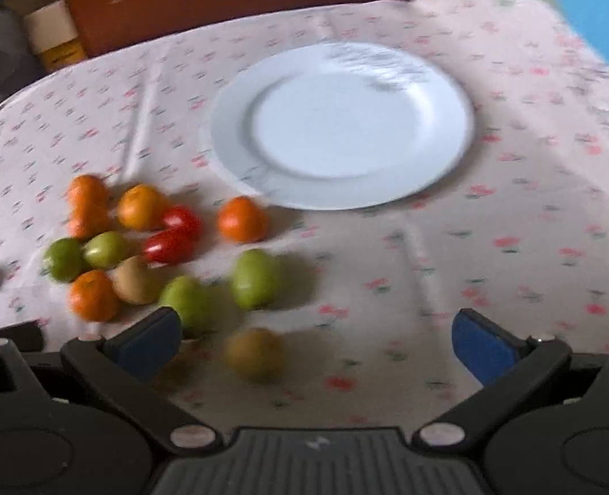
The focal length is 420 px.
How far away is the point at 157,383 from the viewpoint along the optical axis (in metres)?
0.212

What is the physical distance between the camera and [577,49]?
0.224 metres

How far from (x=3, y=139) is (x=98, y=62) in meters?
0.147

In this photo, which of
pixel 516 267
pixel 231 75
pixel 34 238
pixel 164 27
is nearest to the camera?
pixel 516 267

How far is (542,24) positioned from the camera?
0.829 ft

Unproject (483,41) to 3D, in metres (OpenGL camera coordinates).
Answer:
(0.169, 0.191, -0.339)

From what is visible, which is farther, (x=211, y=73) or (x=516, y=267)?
(x=211, y=73)

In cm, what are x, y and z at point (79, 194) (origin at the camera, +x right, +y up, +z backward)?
(-16.2, 3.5, -27.2)

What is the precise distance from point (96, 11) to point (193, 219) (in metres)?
0.337

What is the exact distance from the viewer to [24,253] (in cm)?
27.9

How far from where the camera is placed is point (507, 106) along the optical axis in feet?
1.027

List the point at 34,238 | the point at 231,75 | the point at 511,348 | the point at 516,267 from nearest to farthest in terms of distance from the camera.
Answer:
the point at 511,348 → the point at 516,267 → the point at 34,238 → the point at 231,75

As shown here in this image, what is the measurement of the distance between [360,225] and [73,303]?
18.3cm

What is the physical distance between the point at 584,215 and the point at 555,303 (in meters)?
0.074

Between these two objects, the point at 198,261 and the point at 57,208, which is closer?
the point at 198,261

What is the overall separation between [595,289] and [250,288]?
0.200 metres

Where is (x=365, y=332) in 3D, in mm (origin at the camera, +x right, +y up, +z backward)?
(31, -45, -217)

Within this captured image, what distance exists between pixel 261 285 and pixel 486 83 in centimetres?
27.1

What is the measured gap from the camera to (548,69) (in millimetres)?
265

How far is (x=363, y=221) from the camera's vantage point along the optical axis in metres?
0.260

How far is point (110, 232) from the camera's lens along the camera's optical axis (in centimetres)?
25.8

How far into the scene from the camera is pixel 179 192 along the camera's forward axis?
0.968ft

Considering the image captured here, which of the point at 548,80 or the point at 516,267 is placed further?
the point at 548,80
